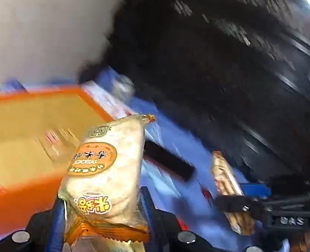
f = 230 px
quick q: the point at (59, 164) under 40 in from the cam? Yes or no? Yes.
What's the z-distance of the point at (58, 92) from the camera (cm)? Roughly 45.0 cm.
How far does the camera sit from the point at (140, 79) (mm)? Roughly 736 mm.
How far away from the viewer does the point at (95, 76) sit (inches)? Roughly 25.7 in.
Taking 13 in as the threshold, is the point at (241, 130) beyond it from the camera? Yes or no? Yes.
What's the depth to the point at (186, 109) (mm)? Roughly 680 mm.
